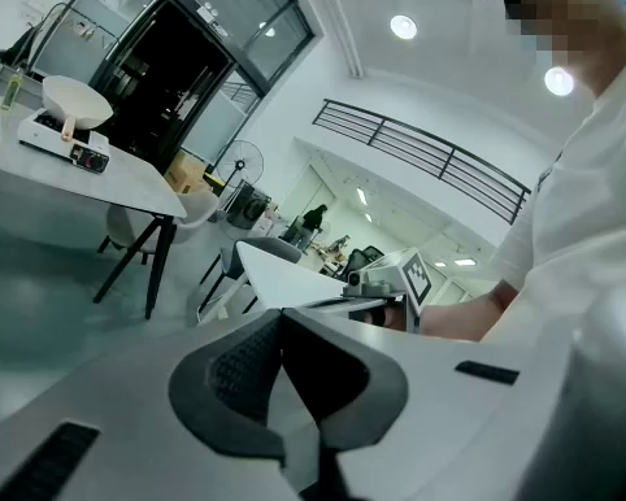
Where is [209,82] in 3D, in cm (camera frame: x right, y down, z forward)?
(-167.1, -281.9, 226.0)

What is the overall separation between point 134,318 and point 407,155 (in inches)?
172.03

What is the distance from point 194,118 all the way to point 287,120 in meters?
1.93

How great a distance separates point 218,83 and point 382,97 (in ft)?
10.99

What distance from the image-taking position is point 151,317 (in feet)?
3.20

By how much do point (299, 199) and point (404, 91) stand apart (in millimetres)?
3560

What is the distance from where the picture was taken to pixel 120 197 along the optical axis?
43.9cm

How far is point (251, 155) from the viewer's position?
287.5cm

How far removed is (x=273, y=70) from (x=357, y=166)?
8.665ft

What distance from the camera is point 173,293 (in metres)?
1.27

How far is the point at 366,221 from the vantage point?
17.768 ft

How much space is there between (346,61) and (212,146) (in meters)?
3.74

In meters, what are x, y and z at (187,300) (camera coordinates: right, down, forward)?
(-0.944, 0.419, 1.329)

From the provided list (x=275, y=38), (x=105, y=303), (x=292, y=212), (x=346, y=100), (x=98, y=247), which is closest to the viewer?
(x=105, y=303)

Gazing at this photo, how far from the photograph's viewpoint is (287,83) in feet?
9.63

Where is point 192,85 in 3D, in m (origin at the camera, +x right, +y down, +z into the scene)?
(-2.032, -2.869, 2.259)

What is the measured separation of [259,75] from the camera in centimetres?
264.7

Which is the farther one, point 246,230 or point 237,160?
point 246,230

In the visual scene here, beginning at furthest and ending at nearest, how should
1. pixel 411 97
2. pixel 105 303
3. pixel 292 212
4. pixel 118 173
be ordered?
pixel 292 212 → pixel 411 97 → pixel 105 303 → pixel 118 173

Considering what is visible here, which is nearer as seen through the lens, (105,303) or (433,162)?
(105,303)

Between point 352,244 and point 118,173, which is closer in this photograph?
point 118,173

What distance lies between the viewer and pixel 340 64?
3416 millimetres

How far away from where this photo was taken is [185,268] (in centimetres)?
160.4
